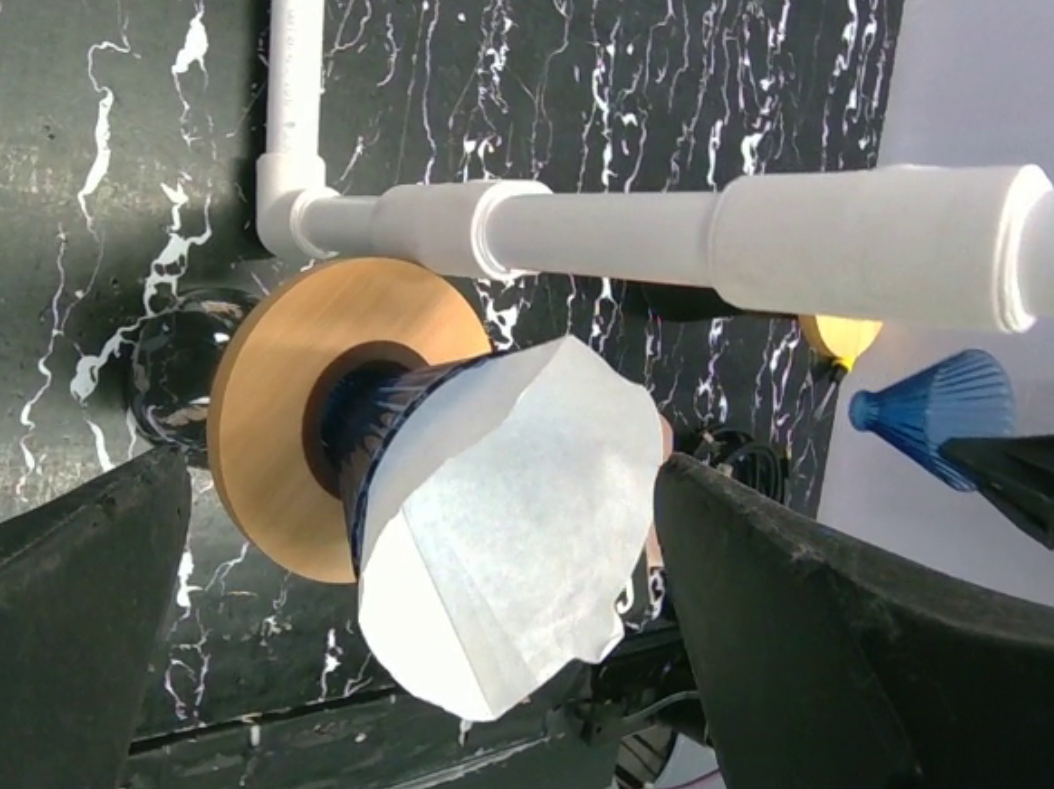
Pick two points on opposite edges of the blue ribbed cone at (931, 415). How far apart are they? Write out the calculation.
True span ≈ 8.3 cm
Edges: (907, 455), (973, 349)
Span in pixels = √((973 - 907)² + (455 - 349)²) = 125 px
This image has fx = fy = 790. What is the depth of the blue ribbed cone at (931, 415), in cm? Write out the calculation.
Depth = focal length · true span / span in pixels = 790 · 8.3 / 125 = 52.5 cm
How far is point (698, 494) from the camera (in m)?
0.125
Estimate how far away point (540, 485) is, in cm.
23.7
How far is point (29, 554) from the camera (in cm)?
9.1
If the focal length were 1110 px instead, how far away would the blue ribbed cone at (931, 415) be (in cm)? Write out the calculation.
Depth = focal length · true span / span in pixels = 1110 · 8.3 / 125 = 73.7 cm
